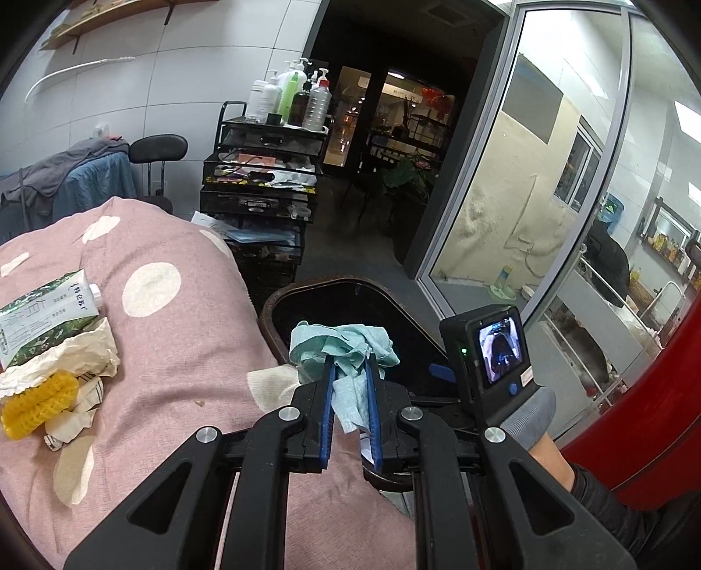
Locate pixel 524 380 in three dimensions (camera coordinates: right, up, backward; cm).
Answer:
(14.7, -7.3, -18.6)

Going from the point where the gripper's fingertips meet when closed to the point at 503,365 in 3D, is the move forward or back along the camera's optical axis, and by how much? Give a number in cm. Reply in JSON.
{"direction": "forward", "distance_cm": 5.1}

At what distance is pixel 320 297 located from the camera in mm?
409

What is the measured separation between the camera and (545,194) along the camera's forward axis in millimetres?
1555

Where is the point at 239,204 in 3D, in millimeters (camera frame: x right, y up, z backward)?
(-304, 244, -660)

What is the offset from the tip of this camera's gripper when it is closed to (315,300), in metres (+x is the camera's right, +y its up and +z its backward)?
(-0.054, 0.025, -0.276)

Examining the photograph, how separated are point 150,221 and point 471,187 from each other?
63.00 inches

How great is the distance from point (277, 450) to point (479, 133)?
166.1cm

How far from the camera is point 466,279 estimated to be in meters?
1.886

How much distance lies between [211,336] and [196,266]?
106 millimetres

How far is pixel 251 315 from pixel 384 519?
24.8 centimetres

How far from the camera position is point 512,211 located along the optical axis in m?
1.591

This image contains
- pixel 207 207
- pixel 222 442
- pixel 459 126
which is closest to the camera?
pixel 222 442

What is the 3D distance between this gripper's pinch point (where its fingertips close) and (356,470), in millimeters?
129

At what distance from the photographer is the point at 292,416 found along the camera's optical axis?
0.075m

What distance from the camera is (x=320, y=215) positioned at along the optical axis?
2525 millimetres

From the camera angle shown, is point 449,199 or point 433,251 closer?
point 449,199

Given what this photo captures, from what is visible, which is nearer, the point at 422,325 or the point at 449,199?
the point at 422,325

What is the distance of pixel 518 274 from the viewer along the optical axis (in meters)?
2.015

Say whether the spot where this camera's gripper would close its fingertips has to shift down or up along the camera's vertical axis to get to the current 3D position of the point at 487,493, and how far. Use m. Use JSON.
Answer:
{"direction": "down", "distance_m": 0.017}

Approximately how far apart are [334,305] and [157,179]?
119.4cm

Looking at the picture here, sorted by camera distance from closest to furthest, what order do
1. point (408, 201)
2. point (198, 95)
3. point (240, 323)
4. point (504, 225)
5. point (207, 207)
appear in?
point (240, 323), point (207, 207), point (198, 95), point (504, 225), point (408, 201)

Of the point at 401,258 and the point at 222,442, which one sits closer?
the point at 222,442

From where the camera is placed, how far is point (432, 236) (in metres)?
1.627

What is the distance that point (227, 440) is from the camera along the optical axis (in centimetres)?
6.7

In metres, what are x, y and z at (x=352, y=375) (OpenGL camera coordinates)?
(0.001, -0.034, -0.110)

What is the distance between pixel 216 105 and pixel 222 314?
1.224m
